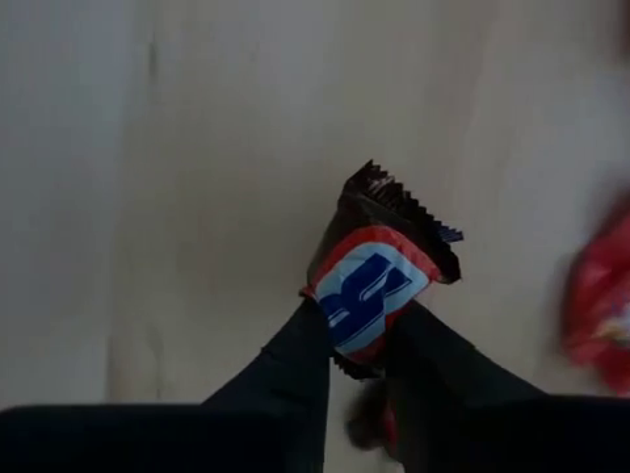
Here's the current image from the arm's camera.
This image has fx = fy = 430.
(1) Distance, the dark brown mini bar seen at [370, 284] to point [586, 193]? In m, please. A rough figure will do.
Solution: 0.09
(2) What's the depth to the dark brown mini bar seen at [370, 284]? In m, please. A rough figure will do.
Solution: 0.09
(3) distance point [120, 220] and point [288, 50]
In m, please. A rough figure will do.
Solution: 0.06
(4) i need the depth for point [120, 220]
In m, please. A rough figure will do.
Solution: 0.11
(5) Judge whether point [12, 87] lies more than 0.2 meters away from the camera. Return a boolean.
Solution: false
(6) From this vantage point, how far off is point [322, 86]? In m, please. A rough figure will do.
Solution: 0.11
(7) Estimate the real-world distance between point [276, 184] and point [322, 86]. In m, please. A rough figure will do.
Solution: 0.03
(8) What's the front-to-back distance from point [276, 184] to point [586, 193], relative to the camera? In m, please. A rough figure will do.
Solution: 0.02
